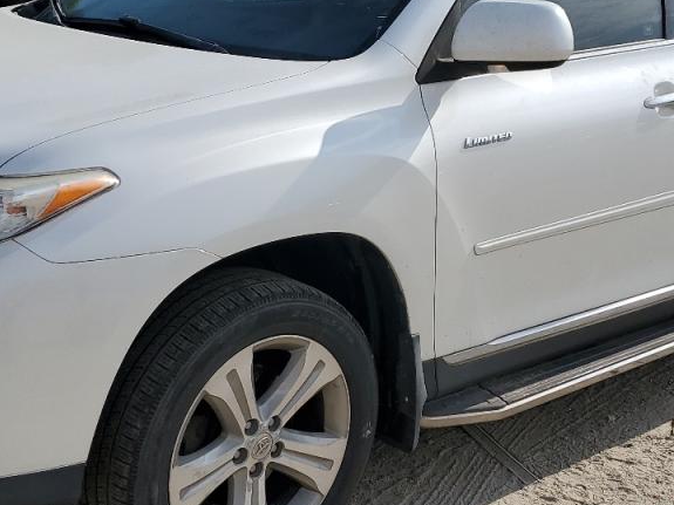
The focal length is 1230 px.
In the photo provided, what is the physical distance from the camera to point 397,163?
310cm

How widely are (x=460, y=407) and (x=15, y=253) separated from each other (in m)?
1.40

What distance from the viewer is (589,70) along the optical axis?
3645 mm

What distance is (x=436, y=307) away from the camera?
329cm

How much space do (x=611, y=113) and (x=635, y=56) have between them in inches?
10.4

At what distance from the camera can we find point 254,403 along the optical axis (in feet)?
9.81

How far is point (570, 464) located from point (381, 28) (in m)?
1.59

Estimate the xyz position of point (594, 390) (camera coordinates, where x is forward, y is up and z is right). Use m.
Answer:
(4.58, -0.51, 0.95)

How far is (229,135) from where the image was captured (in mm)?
2838

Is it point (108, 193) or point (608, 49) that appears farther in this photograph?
point (608, 49)

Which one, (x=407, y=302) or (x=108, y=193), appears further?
(x=407, y=302)

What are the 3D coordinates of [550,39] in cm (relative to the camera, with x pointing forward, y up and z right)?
(319, 56, 56)

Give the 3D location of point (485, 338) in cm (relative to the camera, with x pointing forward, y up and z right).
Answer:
(348, -24, 42)

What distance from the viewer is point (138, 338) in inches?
109

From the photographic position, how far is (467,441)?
4.11m

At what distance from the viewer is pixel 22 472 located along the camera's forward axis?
8.70ft

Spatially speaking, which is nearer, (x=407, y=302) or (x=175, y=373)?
(x=175, y=373)

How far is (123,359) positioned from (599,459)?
1913 millimetres

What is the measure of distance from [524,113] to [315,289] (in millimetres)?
842

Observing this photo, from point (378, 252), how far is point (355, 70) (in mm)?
472

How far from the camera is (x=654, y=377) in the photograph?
4735mm
